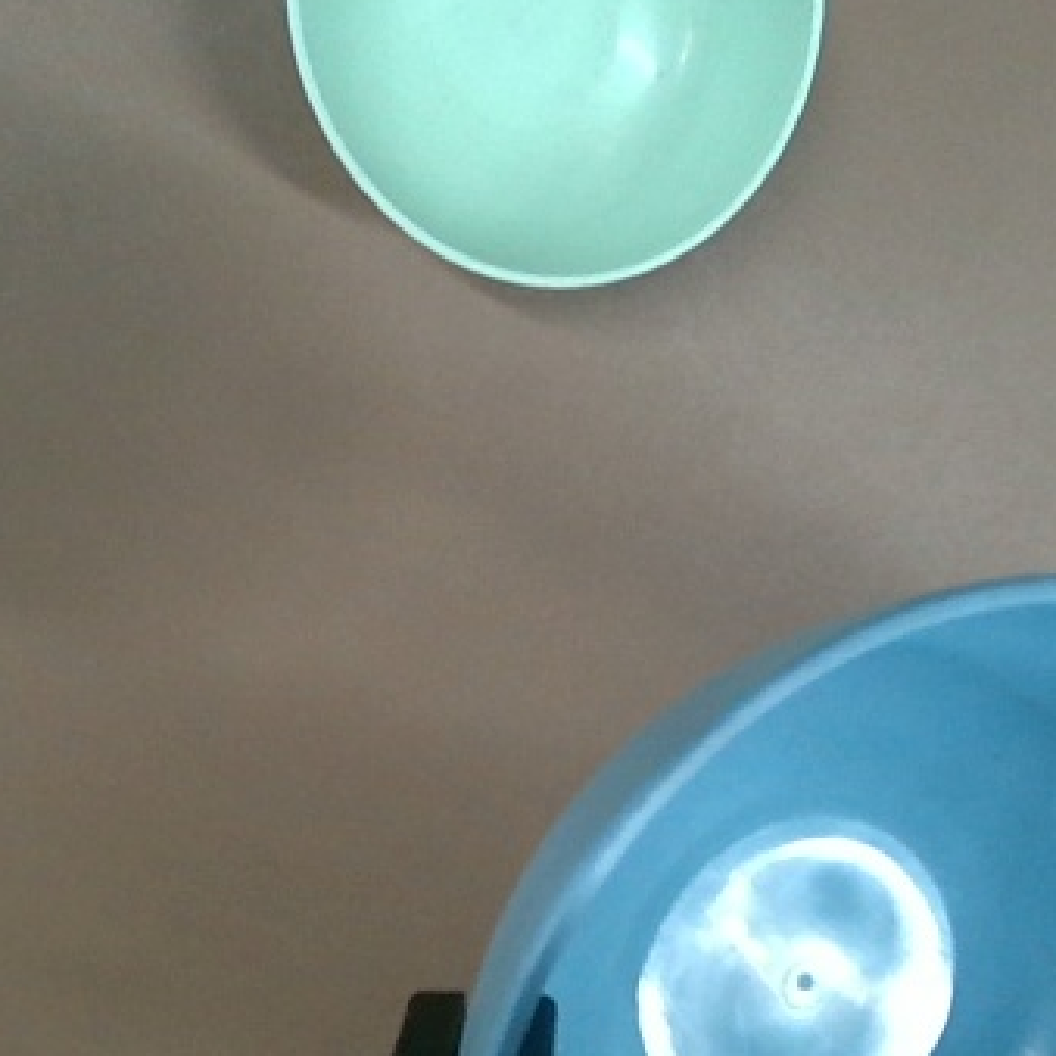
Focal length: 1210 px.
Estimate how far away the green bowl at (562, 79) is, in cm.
31.1
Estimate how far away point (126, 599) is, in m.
0.379
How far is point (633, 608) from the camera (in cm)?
41.8
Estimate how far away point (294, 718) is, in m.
0.406
